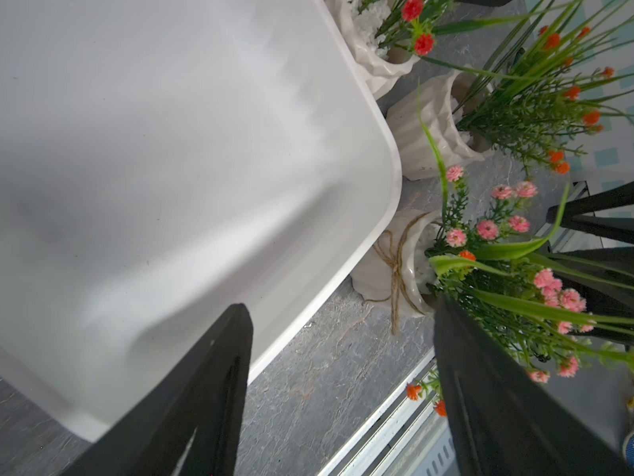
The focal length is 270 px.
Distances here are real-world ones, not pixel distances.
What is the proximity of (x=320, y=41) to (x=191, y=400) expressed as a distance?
21.8cm

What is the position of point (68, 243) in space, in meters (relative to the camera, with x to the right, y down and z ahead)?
(-0.154, 0.003, 0.156)

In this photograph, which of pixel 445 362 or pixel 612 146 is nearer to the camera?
pixel 445 362

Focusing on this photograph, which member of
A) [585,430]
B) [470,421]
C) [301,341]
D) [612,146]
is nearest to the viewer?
[585,430]

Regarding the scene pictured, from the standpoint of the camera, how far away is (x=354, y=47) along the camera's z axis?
191mm

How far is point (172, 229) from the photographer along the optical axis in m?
0.192

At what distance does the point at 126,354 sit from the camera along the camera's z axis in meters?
0.168

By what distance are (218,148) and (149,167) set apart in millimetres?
55

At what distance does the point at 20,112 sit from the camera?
148mm

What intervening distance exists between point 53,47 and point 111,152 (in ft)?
0.227

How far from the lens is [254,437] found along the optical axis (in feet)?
0.701

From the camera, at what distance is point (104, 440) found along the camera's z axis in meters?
0.049

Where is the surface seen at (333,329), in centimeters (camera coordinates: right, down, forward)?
(1.5, 8.6, 27.2)

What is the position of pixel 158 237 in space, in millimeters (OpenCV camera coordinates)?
(-115, -1, 186)

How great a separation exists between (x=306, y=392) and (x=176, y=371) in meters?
0.211

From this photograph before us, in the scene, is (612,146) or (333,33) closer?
(333,33)

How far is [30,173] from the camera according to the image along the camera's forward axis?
148mm

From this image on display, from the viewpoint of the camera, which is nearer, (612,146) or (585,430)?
(585,430)

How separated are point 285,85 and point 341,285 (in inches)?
7.36

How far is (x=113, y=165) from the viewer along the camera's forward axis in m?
0.174

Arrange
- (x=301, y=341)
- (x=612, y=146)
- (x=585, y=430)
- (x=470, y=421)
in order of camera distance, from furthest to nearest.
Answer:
(x=612, y=146), (x=301, y=341), (x=470, y=421), (x=585, y=430)

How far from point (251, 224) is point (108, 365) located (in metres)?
0.131

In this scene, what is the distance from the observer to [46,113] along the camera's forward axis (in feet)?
0.510
